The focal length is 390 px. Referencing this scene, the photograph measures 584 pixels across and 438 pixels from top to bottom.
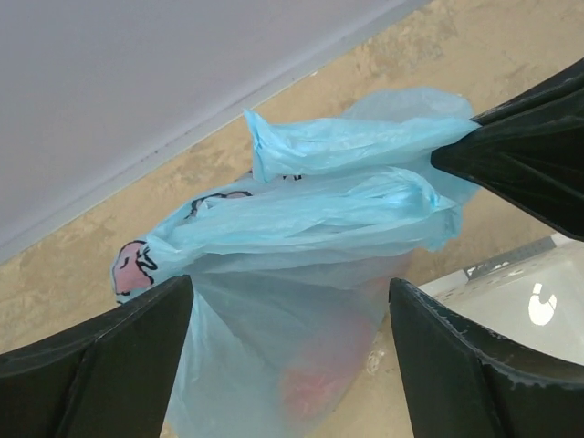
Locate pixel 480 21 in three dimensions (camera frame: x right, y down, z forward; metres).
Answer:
(0.255, -0.267, 0.515)

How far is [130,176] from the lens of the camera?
19.48 inches

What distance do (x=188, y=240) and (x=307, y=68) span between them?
396 millimetres

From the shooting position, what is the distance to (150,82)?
43.1cm

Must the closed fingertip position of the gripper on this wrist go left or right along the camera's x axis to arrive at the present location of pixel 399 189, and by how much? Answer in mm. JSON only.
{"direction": "right", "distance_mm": 50}

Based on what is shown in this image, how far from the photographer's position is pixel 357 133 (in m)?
0.183

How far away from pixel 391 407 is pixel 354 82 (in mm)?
379

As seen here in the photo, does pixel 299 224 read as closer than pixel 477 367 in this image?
No

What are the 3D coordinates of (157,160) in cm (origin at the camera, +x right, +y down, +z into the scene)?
(-16.8, -7.4, 50.0)

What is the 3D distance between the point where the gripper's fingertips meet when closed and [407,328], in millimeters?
47

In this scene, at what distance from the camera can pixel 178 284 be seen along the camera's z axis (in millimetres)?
134

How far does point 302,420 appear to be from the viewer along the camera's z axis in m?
0.358

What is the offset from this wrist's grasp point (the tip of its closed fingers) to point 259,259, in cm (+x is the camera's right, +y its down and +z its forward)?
(-1.5, -0.5, 4.8)

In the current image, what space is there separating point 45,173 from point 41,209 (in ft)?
0.185

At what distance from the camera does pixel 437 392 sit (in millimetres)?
92

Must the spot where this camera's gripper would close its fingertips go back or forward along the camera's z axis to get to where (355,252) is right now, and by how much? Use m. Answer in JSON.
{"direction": "forward", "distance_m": 0.039}

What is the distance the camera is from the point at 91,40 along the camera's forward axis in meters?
0.364

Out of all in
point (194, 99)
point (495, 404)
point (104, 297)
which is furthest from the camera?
point (194, 99)

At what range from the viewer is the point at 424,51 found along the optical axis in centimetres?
50.7

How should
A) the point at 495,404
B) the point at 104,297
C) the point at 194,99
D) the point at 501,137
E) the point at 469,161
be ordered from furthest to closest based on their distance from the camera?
the point at 194,99 > the point at 104,297 > the point at 469,161 > the point at 501,137 > the point at 495,404

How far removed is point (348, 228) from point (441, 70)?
403mm

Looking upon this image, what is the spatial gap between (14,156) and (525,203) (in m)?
0.459

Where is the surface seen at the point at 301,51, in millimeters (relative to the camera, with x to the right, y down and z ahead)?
(13, -224, 526)

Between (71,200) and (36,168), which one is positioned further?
(71,200)

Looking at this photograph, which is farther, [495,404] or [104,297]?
[104,297]

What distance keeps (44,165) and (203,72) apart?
0.668 ft

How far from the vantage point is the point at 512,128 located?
16.2 cm
